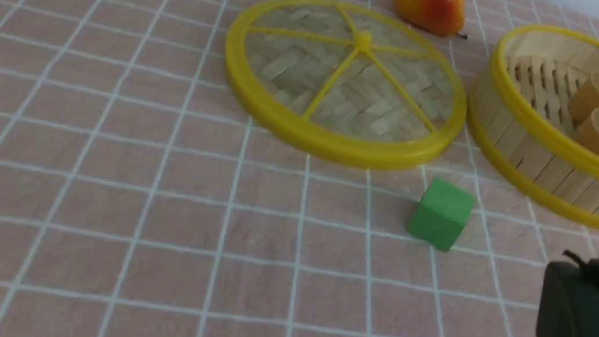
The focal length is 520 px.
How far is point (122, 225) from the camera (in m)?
0.32
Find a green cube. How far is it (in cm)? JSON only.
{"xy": [437, 224], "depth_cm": 37.1}
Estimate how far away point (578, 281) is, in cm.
10.3
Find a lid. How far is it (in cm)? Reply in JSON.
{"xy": [346, 84], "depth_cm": 43.6}
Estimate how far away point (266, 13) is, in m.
0.48
